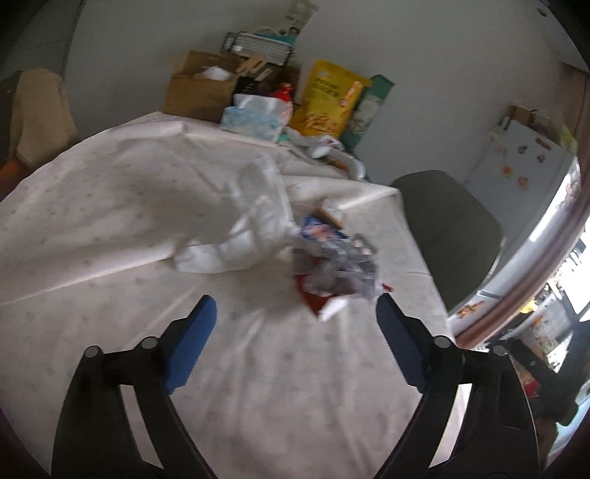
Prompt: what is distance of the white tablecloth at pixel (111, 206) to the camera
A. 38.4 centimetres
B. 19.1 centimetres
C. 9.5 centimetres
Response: B. 19.1 centimetres

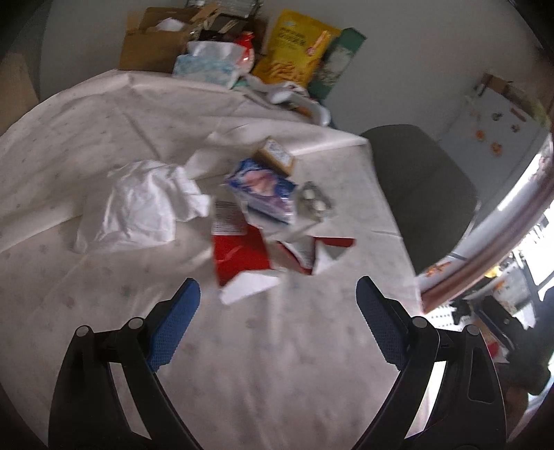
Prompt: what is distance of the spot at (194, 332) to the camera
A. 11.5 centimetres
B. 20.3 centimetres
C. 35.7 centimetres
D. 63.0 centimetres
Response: A. 11.5 centimetres

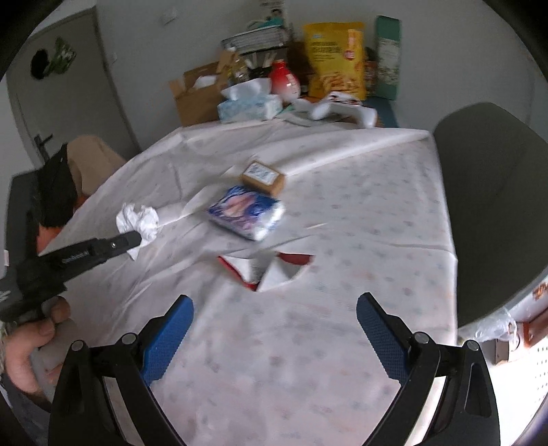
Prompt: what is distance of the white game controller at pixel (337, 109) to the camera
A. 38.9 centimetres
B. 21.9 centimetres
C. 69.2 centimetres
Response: A. 38.9 centimetres

